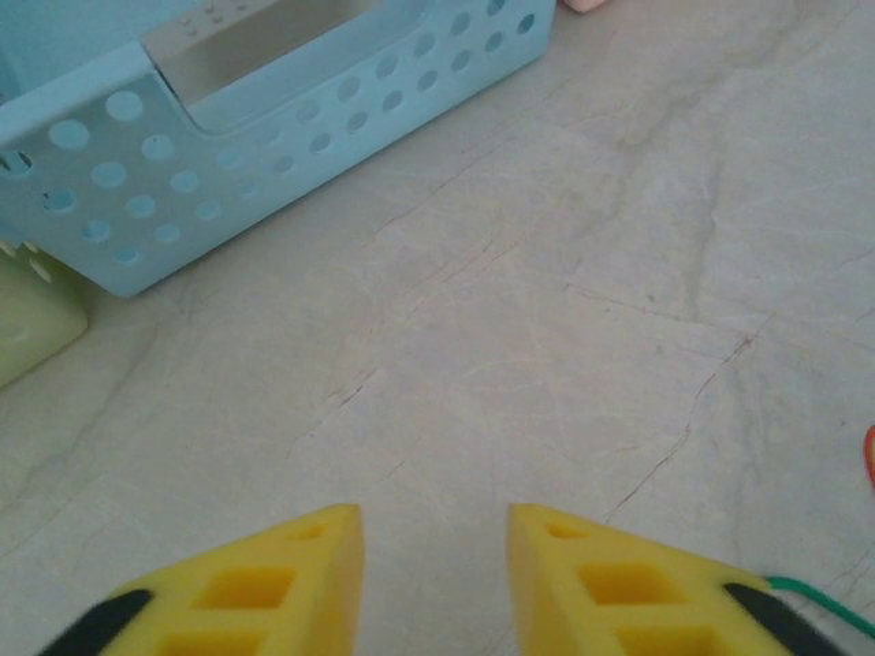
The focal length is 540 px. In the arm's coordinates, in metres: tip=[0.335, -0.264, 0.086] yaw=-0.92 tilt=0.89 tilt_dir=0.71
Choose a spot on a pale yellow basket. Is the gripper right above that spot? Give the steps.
Pale yellow basket: at (44, 317)
Going straight down, the gripper lands at: (450, 550)
Gap right in the image ~ -0.127 m
Gap up in the image ~ 0.069 m
Image right, in the arm's axes = (cos(yaw), sin(yaw)) = (cos(-0.92), sin(-0.92)) = (0.606, -0.796)
Image up, in the arm's axes = (-sin(yaw), cos(yaw)) = (0.796, 0.606)
Move = gap right * image right + gap up * image up = -0.127 * (0.606, -0.796) + 0.069 * (0.796, 0.606) = (-0.022, 0.143) m
Target = tip + move = (0.335, -0.264) + (-0.022, 0.143) = (0.313, -0.121) m
Length of the move = sqrt((-0.022)**2 + 0.143**2) = 0.145 m
Lined up (within 0.02 m)? 0.145 >= 0.02, so no
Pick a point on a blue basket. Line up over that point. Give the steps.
Blue basket: at (126, 181)
Going straight down, the gripper lands at: (450, 550)
Gap right in the image ~ -0.084 m
Gap up in the image ~ 0.093 m
Image right, in the arm's axes = (cos(yaw), sin(yaw)) = (cos(-0.92), sin(-0.92)) = (0.606, -0.796)
Image up, in the arm's axes = (-sin(yaw), cos(yaw)) = (0.796, 0.606)
Move = gap right * image right + gap up * image up = -0.084 * (0.606, -0.796) + 0.093 * (0.796, 0.606) = (0.023, 0.123) m
Target = tip + move = (0.335, -0.264) + (0.023, 0.123) = (0.358, -0.141) m
Length of the move = sqrt(0.023**2 + 0.123**2) = 0.125 m
Lined up before moving (within 0.02 m)? 0.125 >= 0.02, so no
